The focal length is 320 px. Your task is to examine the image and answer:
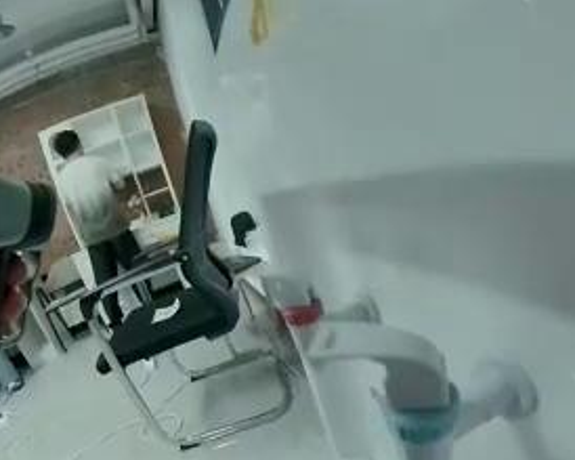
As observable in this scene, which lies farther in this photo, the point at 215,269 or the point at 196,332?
the point at 215,269

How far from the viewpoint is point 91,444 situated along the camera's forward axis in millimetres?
1072

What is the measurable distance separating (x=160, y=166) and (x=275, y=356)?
2.330 metres

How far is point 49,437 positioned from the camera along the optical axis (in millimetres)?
1188

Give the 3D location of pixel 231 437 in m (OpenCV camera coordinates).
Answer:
(-0.210, 0.692, 0.918)

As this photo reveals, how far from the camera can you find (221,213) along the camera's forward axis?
2.763 meters

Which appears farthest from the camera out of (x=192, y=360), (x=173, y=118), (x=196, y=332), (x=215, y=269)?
(x=173, y=118)

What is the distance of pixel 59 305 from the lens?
8.175ft

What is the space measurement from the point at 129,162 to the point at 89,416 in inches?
89.23

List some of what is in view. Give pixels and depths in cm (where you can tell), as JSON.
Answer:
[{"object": "office chair", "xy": [189, 286]}, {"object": "floor", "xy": [68, 448], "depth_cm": 107.8}]

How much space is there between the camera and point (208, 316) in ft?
3.076

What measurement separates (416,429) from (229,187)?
98.76 inches

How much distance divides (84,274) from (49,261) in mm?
730

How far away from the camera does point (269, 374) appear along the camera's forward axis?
4.064 ft

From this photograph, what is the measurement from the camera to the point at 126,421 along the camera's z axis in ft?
3.890

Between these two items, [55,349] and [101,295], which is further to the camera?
[55,349]

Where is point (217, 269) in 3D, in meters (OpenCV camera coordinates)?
(-0.251, 0.135, 1.128)

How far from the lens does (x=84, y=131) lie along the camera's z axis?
2.781 m
